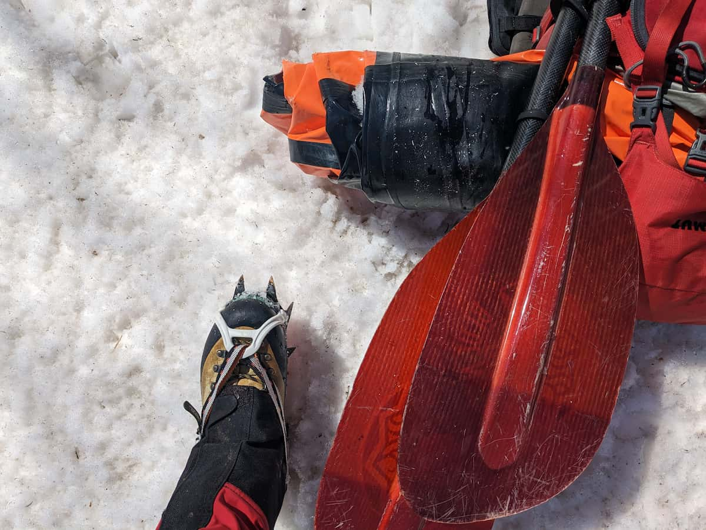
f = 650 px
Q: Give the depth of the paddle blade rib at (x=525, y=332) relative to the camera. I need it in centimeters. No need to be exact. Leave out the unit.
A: 73
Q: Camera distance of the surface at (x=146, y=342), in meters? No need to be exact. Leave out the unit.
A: 0.89
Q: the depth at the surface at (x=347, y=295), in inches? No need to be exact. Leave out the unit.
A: 36
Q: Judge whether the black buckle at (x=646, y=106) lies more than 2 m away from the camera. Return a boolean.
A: false
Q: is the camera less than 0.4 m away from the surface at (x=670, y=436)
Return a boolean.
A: false
